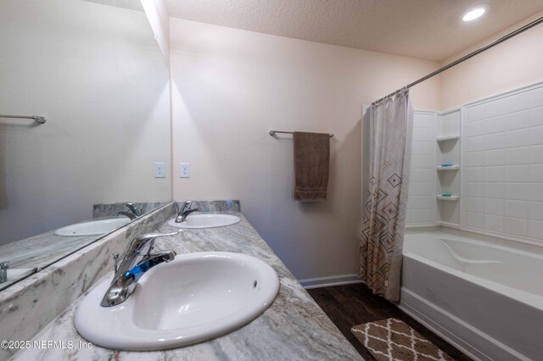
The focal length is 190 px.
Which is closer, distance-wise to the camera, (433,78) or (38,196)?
(38,196)

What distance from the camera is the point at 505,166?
5.28 feet

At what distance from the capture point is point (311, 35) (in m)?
1.72

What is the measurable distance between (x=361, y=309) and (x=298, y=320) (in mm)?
1510

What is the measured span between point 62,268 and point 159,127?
1.06 meters

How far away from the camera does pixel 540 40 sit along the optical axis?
145 cm

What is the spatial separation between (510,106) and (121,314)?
2.70 meters

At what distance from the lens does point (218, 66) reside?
1.60 meters

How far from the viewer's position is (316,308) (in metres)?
0.42

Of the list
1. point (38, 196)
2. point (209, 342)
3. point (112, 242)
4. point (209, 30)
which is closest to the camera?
point (209, 342)

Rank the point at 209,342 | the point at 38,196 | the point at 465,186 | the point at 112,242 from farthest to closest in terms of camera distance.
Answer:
the point at 465,186 > the point at 112,242 > the point at 38,196 > the point at 209,342

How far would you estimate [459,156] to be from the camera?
1.93m

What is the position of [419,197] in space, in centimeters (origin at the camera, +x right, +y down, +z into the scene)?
(157, 18, 206)

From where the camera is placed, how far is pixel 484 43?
1.79 metres

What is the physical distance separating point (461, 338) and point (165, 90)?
98.3 inches

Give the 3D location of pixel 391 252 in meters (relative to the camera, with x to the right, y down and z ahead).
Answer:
(0.97, 0.58, 1.57)

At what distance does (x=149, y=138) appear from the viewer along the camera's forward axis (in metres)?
1.13

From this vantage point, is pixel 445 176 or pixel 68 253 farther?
pixel 445 176

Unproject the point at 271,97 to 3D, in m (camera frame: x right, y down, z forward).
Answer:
(0.00, -0.73, 1.71)

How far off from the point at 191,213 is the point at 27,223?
1.04 meters

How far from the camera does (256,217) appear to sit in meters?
1.69

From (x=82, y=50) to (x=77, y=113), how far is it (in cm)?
18
